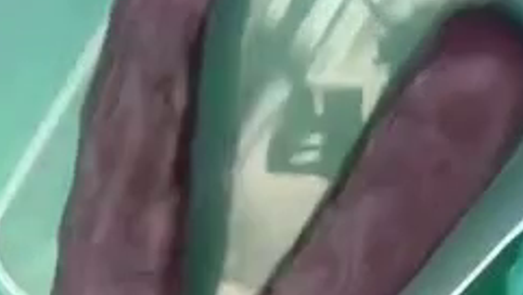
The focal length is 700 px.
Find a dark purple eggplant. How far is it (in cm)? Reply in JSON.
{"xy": [456, 116], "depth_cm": 15.7}
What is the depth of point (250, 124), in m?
0.216
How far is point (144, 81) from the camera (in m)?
0.189
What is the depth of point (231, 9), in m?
0.209
